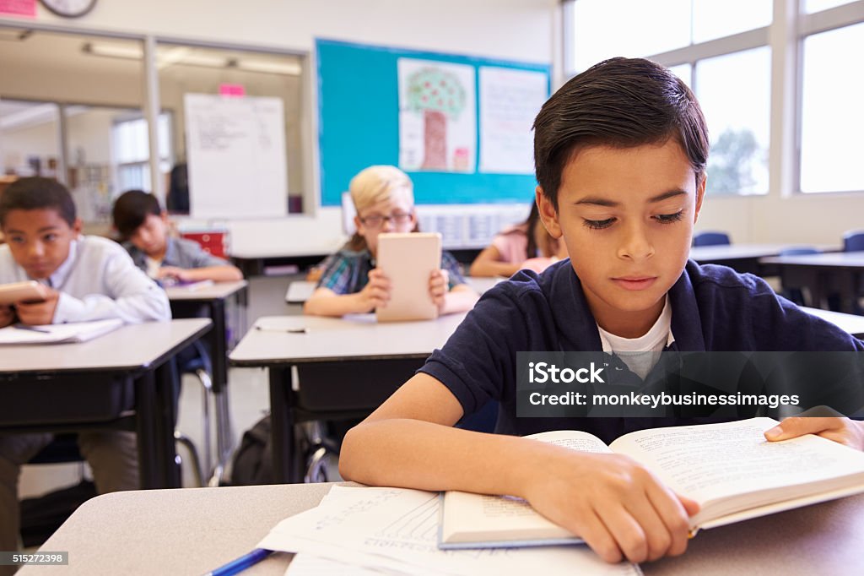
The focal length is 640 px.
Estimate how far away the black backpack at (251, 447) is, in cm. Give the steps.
Opposite edges: (267, 414), (267, 484)
Actual size ≈ 22.0 cm
Size in the image = 484 - 414 = 70 px
Depth = focal length * actual size / size in the image = 640 * 22.0 / 70 = 201.1 cm
